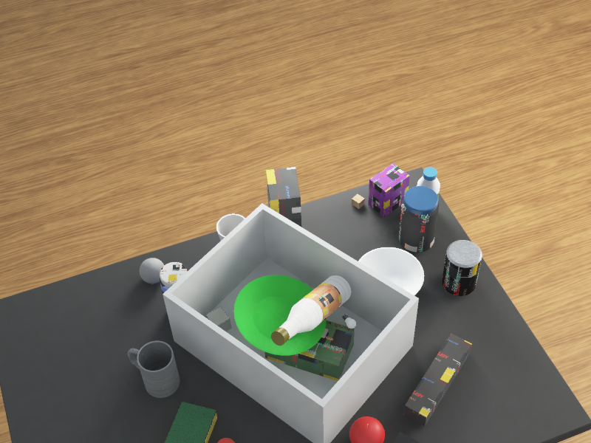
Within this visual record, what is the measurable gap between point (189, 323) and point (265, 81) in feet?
6.115

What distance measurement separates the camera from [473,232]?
298.6 centimetres

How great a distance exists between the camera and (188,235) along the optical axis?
3014 millimetres

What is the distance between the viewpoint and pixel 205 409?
69.88 inches

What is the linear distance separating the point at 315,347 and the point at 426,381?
0.749 ft

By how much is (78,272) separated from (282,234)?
120.7 cm

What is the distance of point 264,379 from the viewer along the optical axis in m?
1.714

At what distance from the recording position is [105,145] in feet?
10.821

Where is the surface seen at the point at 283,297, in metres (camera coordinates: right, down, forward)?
(-0.025, 0.158, 1.879)

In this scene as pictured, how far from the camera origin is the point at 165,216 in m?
3.069

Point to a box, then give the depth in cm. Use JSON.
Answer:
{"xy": [388, 190], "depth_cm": 205.2}

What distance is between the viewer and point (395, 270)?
200.9 centimetres

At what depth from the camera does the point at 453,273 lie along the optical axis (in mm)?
1913

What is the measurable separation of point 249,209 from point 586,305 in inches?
44.48

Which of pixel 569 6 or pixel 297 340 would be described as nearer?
pixel 297 340

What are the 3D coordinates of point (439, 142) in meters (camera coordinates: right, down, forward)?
(0.515, -0.282, 3.256)

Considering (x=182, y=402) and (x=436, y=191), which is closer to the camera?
(x=182, y=402)

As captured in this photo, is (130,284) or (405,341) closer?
(405,341)
